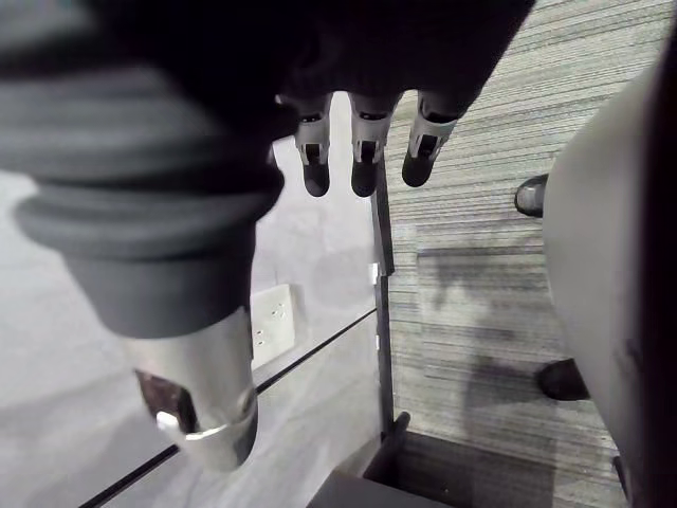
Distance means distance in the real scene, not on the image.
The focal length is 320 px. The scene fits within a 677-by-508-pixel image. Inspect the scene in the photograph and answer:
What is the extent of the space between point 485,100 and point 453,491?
769 millimetres

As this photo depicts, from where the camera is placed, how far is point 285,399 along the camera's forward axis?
0.387 m

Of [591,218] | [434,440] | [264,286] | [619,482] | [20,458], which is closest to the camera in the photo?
[591,218]

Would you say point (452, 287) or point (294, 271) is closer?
point (294, 271)

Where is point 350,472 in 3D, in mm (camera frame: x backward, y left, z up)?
(-542, -36, -355)

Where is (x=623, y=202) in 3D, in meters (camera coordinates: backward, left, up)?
(-0.124, -0.117, 0.025)

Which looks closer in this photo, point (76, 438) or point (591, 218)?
point (591, 218)

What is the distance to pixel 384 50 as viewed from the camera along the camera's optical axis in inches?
2.18

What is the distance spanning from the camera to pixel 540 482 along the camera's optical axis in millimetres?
577

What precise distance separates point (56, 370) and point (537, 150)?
64.4cm

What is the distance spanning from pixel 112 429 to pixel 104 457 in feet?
0.060

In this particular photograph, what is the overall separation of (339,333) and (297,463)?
0.605 ft

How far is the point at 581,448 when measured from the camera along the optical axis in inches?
21.15

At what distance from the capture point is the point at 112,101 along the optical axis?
35 millimetres

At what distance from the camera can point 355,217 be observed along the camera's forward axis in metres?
0.555

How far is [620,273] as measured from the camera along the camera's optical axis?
0.414 ft

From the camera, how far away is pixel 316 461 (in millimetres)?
451

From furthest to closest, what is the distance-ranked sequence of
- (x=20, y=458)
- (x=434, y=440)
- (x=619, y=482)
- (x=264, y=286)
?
(x=434, y=440), (x=619, y=482), (x=264, y=286), (x=20, y=458)

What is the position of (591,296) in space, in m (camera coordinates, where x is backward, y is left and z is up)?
(-0.141, -0.118, -0.014)

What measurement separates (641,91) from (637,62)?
1.618 feet

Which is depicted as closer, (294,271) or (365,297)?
(294,271)

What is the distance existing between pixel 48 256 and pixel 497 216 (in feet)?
1.942

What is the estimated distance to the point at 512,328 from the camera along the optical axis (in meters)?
0.566
